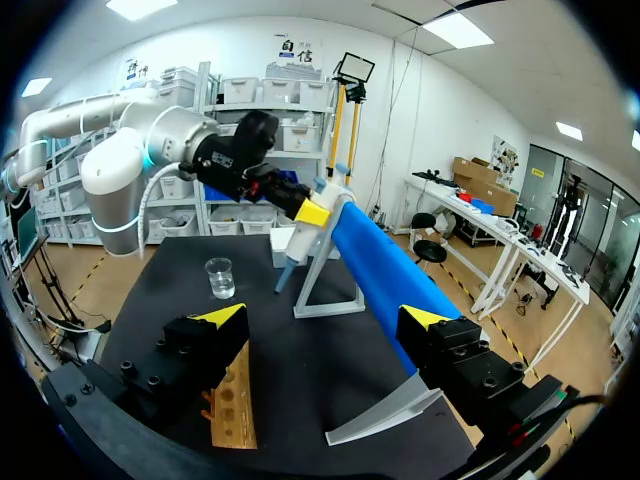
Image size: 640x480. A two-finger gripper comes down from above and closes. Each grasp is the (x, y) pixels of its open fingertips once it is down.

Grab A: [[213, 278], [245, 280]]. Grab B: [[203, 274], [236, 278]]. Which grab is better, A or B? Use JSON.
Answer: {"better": "B", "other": "finger_hits_object"}

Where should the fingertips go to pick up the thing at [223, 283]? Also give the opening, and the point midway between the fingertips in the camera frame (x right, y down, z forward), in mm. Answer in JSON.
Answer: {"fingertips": [[204, 279], [237, 272]], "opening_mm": 85, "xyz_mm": [-247, 101, 453]}

